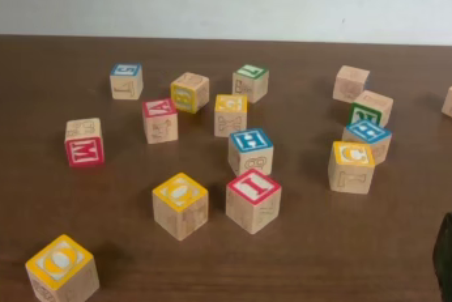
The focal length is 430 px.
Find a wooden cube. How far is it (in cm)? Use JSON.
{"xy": [62, 266], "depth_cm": 25.5}
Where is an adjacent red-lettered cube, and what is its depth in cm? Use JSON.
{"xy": [85, 141], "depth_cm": 37.5}
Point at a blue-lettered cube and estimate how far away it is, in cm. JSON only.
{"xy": [363, 131], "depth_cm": 37.5}
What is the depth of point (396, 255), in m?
0.30
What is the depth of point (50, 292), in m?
0.25
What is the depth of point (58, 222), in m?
0.33
